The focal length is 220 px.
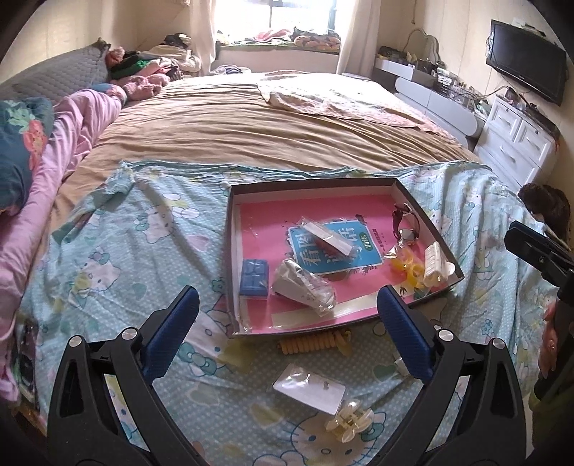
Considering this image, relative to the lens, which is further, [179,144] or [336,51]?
[336,51]

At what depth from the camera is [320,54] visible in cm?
203.2

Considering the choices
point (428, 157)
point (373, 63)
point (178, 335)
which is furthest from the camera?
point (373, 63)

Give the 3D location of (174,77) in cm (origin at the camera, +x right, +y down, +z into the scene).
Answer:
(-93.4, -125.8, 134.1)

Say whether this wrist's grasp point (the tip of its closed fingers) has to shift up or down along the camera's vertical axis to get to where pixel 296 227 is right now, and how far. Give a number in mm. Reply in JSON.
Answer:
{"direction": "up", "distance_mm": 36}

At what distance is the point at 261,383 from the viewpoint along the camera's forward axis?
0.579ft

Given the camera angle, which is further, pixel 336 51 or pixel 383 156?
pixel 336 51

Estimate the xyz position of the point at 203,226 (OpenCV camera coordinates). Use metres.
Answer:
(-0.123, -0.003, 0.313)

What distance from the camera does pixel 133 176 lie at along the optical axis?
38.7cm

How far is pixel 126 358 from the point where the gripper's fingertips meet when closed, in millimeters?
97

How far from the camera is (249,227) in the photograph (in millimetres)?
317

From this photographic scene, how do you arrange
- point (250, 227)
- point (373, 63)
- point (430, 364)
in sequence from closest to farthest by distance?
point (430, 364), point (250, 227), point (373, 63)

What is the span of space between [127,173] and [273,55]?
8.332 ft

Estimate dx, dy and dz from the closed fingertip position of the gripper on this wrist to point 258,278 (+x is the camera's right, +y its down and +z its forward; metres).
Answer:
(-0.030, 0.019, 0.104)

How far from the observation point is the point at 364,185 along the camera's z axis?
1.220ft

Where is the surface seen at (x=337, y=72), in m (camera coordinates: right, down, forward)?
(0.600, -1.858, 2.100)

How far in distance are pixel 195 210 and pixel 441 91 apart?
236.9cm

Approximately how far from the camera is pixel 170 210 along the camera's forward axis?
317mm

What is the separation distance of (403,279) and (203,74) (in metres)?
2.387

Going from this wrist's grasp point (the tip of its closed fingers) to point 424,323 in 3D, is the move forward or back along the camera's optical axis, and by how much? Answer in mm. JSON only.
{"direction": "back", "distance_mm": 59}

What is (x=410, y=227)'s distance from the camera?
0.333 meters

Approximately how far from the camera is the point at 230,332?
0.705ft

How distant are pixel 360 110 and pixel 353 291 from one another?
2.477 feet

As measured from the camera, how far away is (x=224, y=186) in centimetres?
38.0

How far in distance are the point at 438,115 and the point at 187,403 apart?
2.125m

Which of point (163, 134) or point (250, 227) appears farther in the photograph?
point (163, 134)

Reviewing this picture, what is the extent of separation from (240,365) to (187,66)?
228.5 cm
